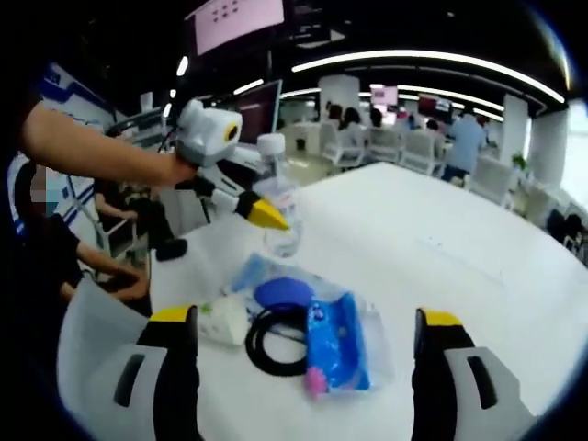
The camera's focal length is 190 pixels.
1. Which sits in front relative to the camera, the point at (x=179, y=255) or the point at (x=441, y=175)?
point at (x=179, y=255)
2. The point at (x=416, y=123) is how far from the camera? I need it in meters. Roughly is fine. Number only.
2.5
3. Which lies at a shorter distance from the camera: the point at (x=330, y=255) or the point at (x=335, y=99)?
point at (x=330, y=255)
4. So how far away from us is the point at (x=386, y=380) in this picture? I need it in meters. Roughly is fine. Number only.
0.2
